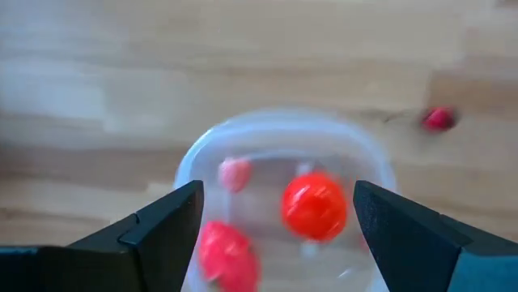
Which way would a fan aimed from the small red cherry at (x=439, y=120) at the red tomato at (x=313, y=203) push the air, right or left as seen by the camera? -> left
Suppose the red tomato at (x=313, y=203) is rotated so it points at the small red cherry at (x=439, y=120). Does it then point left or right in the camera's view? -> right
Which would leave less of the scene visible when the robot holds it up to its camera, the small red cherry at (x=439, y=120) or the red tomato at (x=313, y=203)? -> the red tomato
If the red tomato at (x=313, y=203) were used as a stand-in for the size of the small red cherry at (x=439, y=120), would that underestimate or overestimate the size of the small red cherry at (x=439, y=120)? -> overestimate
